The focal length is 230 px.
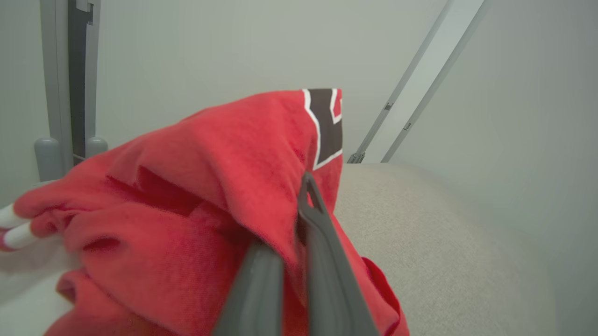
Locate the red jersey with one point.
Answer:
(210, 154)

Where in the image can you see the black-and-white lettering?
[327,126]

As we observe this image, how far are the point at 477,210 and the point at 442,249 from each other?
0.368 meters

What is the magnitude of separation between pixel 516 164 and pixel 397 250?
712 millimetres

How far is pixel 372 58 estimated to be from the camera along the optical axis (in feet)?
2.707

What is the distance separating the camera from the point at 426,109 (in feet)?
3.355

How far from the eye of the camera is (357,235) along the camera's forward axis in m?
0.341

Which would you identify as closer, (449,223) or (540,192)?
(449,223)

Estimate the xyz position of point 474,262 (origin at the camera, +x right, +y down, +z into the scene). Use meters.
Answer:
(0.330, 0.179, 0.408)

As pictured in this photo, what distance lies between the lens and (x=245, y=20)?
50.5 centimetres

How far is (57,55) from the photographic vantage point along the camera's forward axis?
36.1 cm

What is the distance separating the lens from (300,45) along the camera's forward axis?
624mm

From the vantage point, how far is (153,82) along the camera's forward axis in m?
0.475

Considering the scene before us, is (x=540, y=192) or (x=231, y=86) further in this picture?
(x=540, y=192)

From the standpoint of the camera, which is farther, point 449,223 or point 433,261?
point 449,223

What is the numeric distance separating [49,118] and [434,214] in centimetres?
81.2

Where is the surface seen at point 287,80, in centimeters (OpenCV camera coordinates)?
(-2.9, -25.3, 66.7)

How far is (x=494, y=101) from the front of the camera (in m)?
0.796

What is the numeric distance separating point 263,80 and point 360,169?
0.357m
